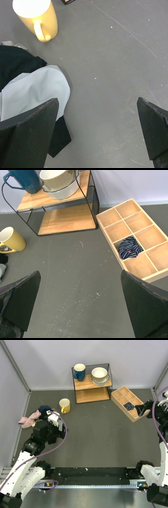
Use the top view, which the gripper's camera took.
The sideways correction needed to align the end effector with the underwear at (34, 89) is 130 mm left.
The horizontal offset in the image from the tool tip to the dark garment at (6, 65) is 186 mm left.
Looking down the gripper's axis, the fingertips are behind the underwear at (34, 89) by 92 mm.
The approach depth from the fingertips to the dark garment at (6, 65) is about 126 mm.
